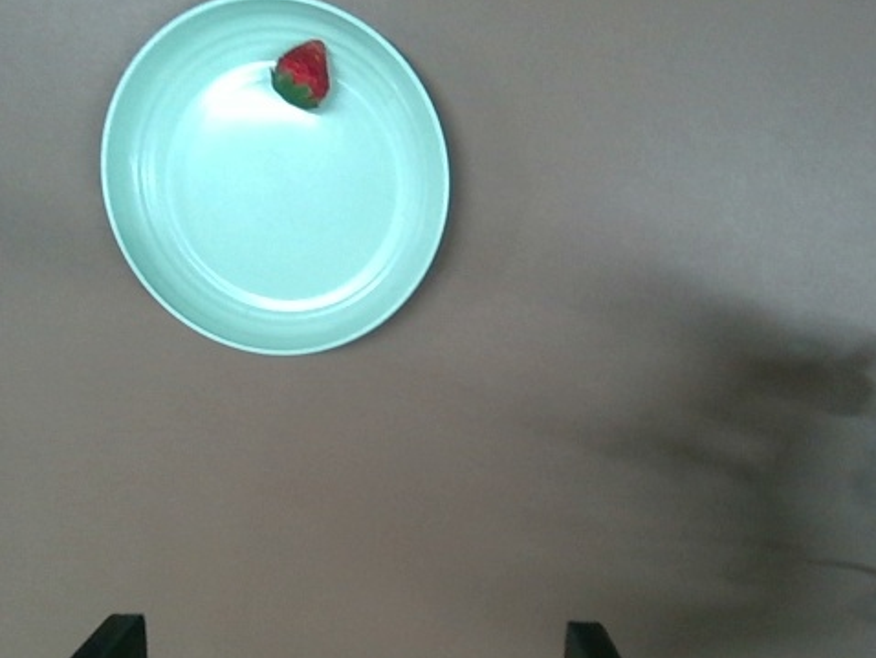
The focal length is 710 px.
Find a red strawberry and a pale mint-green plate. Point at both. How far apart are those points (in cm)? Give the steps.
Red strawberry: pixel (299, 74), depth ≈ 37.8 cm
Pale mint-green plate: pixel (279, 224), depth ≈ 43.0 cm
Offset across the image ≈ 7.1 cm
Depth offset = 43.0 - 37.8 = 5.2 cm
Distance = √(offset across the image² + depth offset²) = √(7.1² + 5.2²) = 8.8 cm
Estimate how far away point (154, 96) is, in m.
0.401
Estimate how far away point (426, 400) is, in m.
0.469
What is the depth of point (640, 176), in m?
0.419
